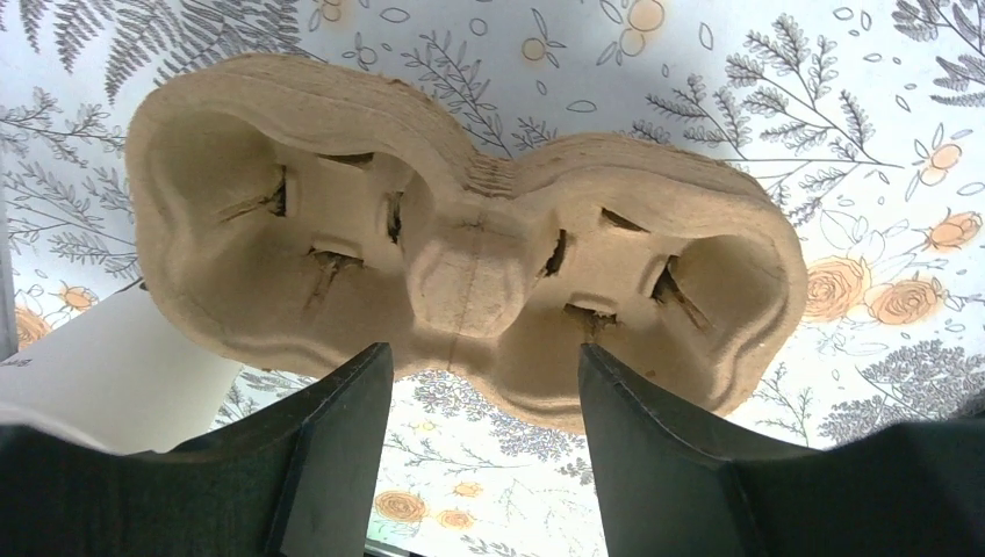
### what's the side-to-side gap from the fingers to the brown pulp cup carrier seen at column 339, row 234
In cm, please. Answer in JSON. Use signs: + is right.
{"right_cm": -5.8}

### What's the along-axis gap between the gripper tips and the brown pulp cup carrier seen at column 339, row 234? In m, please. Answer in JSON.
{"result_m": 0.056}

